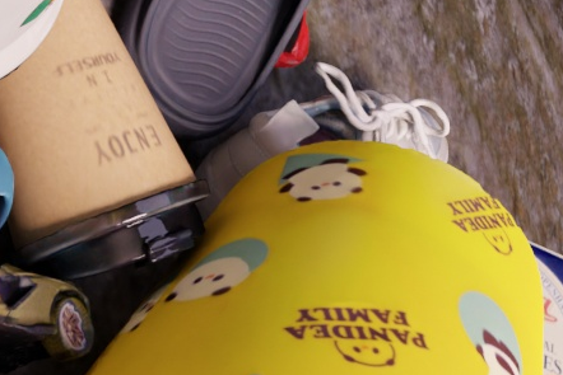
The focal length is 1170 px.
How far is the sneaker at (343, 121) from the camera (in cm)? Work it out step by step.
Opposite edges: (198, 174), (447, 115)
Real span across the view ≈ 15.7 cm
Span in the image = √((447 - 198)² + (174 - 115)²) = 256 px
Depth = focal length · real span / span in the image = 1170 · 15.7 / 256 = 71.8 cm
